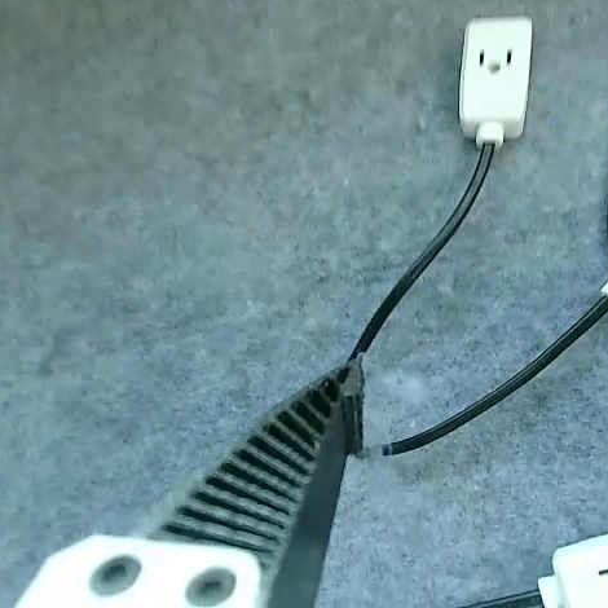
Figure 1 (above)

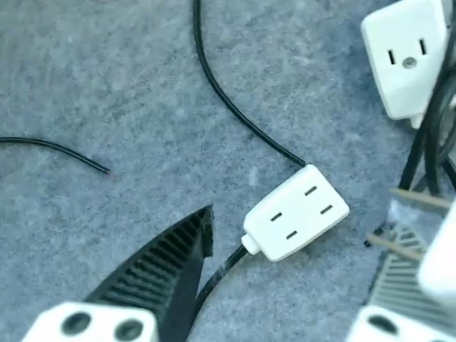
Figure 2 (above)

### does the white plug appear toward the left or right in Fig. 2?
right

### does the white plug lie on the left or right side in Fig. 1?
right

